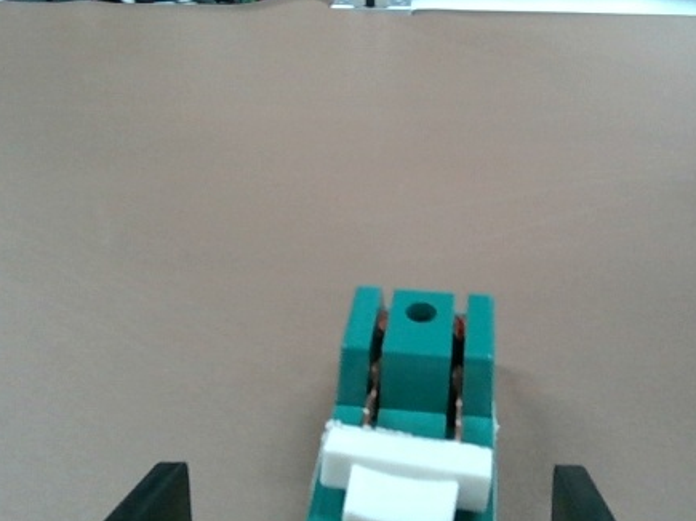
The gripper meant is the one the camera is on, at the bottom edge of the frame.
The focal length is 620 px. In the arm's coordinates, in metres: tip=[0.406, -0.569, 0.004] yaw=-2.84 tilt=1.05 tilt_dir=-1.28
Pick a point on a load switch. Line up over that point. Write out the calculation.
Load switch: at (415, 369)
Where the gripper would land: (370, 499)
Gap right in the picture: about 0.012 m
Gap up in the picture: about 0.017 m
Picture right, in the arm's axes = (cos(yaw), sin(yaw)) = (cos(-2.84), sin(-2.84)) = (-0.955, -0.297)
Picture up, in the arm's axes = (-sin(yaw), cos(yaw)) = (0.297, -0.955)
Move = gap right * picture right + gap up * picture up = 0.012 * (-0.955, -0.297) + 0.017 * (0.297, -0.955) = (-0.006, -0.020) m
Target = tip + move = (0.406, -0.569) + (-0.006, -0.020) = (0.400, -0.589) m
Length of the move = sqrt((-0.006)^2 + (-0.020)^2) = 0.021 m
Lined up already (within 0.02 m)? 0.021 >= 0.02, so no
